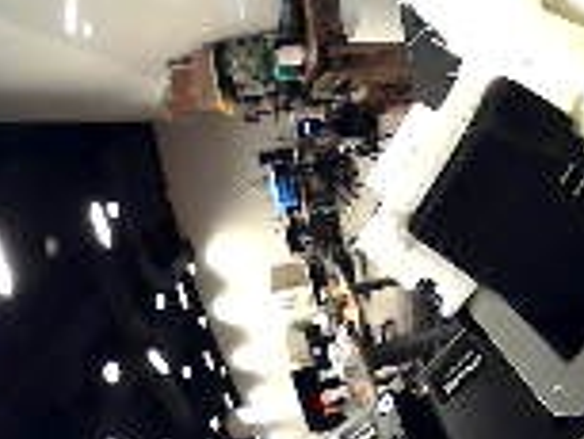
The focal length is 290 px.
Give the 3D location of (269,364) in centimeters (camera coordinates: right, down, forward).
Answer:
(-65.5, 385.1, 729.8)

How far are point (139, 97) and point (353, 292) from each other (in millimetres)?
3793

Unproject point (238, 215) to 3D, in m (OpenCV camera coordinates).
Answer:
(-1.247, -0.079, 6.720)

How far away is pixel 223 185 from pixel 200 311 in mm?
3250

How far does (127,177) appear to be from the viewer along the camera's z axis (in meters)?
5.515

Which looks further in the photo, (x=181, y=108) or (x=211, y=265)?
(x=211, y=265)

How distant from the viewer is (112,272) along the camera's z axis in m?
4.544

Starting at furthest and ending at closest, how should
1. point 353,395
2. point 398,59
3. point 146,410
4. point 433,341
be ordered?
point 146,410, point 433,341, point 353,395, point 398,59

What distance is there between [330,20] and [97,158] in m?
5.172

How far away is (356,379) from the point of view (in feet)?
5.057

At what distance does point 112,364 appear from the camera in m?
3.683

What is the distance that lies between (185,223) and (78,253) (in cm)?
316.6

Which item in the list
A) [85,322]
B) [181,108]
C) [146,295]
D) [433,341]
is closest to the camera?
[433,341]

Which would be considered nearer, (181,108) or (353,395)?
(353,395)

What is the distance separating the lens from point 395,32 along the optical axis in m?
0.944

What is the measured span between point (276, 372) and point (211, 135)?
623.1cm

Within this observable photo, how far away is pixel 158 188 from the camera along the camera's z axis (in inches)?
260.34

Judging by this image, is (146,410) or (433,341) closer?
(433,341)

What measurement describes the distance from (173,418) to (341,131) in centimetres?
593.3

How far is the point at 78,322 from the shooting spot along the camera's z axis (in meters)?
3.535

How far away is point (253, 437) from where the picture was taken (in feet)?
23.595

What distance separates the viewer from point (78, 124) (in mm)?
4223

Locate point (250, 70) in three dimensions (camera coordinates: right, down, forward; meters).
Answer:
(-0.217, -0.722, 1.304)
